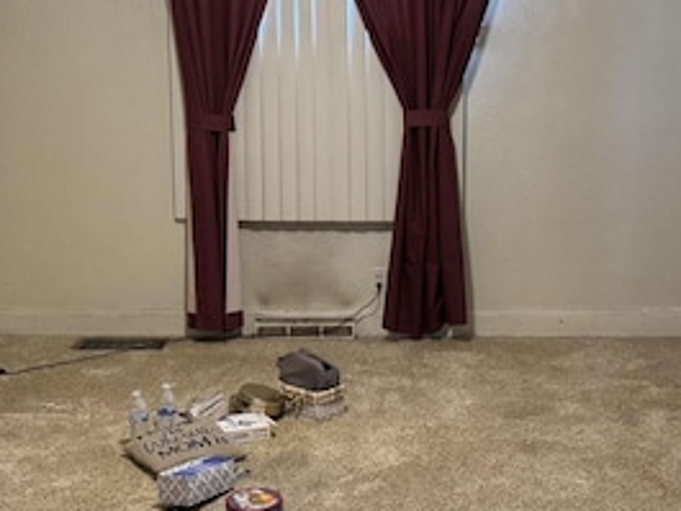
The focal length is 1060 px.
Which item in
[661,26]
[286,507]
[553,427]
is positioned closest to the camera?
[286,507]

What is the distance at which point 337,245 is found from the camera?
4743mm

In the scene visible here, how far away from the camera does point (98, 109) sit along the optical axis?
4694 millimetres

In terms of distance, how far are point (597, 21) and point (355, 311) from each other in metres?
1.66

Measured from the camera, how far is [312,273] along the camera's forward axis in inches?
188

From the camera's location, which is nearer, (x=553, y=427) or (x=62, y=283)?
(x=553, y=427)

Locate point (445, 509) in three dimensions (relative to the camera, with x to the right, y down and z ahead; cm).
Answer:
(31, 74, 314)

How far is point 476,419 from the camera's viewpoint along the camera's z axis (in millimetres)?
3833

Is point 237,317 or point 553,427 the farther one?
point 237,317

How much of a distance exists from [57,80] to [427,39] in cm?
164

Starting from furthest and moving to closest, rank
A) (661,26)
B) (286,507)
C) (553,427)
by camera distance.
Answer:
1. (661,26)
2. (553,427)
3. (286,507)

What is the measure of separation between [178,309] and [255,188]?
2.23 ft

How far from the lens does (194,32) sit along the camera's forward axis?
4508 millimetres

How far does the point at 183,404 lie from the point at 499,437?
1187 millimetres

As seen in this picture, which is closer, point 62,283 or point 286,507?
point 286,507

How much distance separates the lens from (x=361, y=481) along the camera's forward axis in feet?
10.9

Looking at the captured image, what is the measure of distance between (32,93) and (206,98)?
80 centimetres

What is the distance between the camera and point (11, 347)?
470 cm

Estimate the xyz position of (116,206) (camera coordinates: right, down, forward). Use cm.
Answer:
(-100, -22, 479)

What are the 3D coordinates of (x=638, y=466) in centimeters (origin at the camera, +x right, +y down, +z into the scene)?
(95, 67, 342)

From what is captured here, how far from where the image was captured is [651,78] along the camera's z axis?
4581mm

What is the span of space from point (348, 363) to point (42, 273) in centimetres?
149

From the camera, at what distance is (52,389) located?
4189 millimetres
